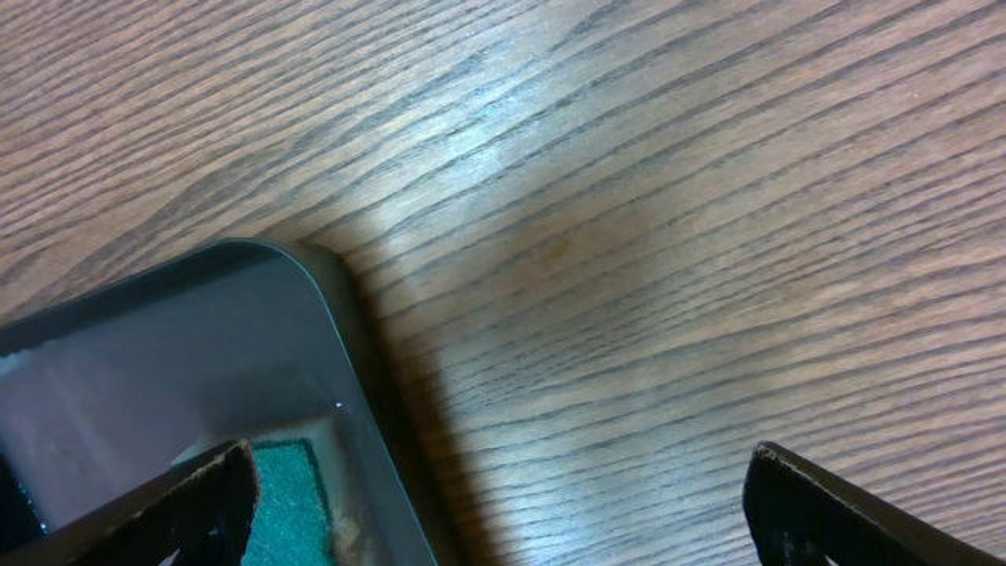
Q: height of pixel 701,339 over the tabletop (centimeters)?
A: Its height is 0.0 centimetres.
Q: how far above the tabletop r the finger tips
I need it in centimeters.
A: The drop is 9.5 centimetres.
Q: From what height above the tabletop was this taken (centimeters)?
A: The camera is at 18.1 centimetres.
